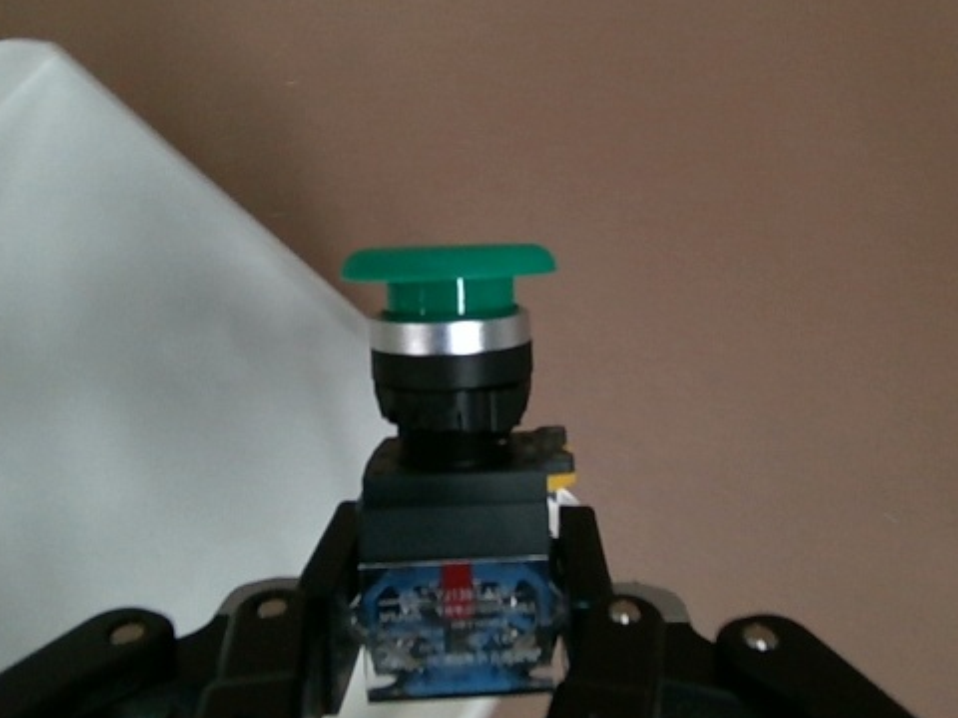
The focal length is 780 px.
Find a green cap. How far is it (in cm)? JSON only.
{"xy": [462, 282], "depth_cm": 13.3}
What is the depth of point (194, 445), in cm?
26.7
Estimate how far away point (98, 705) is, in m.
0.10
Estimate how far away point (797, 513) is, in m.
0.37
